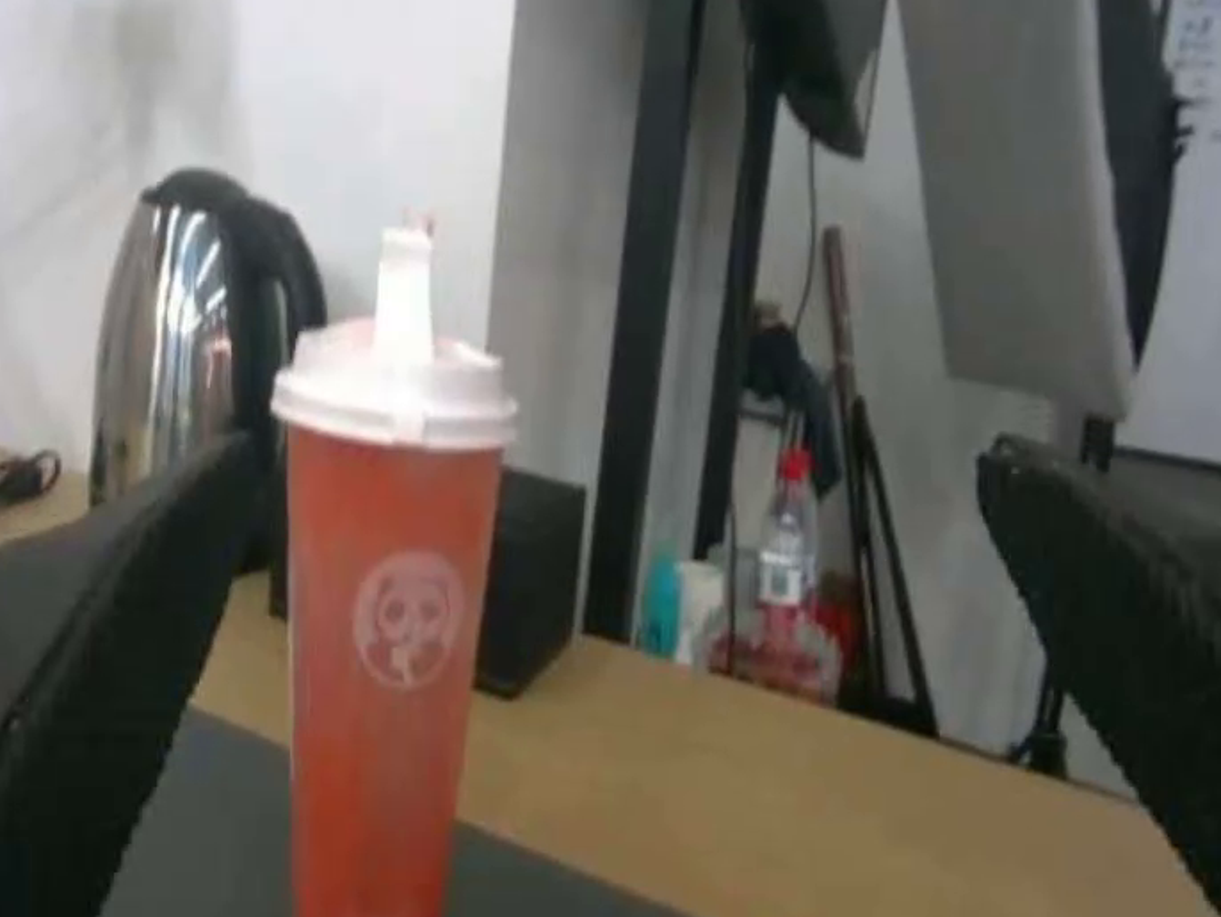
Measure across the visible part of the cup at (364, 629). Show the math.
True size: about 6.7 cm
Endpoints: (290, 632), (480, 625)
Apparent size = sqrt((480 - 290)^2 + (632 - 625)^2) = 190 px
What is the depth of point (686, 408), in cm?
130.1
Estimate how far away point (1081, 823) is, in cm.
56.1
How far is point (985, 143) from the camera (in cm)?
145.5
